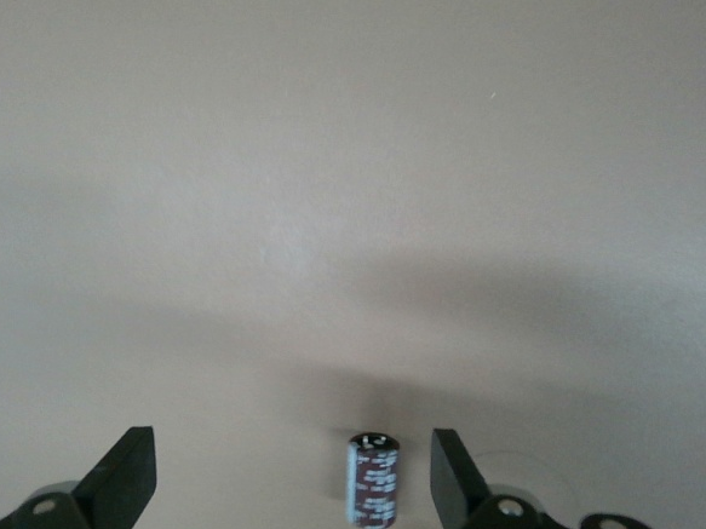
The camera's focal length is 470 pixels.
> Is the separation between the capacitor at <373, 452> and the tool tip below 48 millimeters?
No.
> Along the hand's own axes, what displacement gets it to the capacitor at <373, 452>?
39 millimeters to the right, 46 millimeters down, 97 millimeters forward.
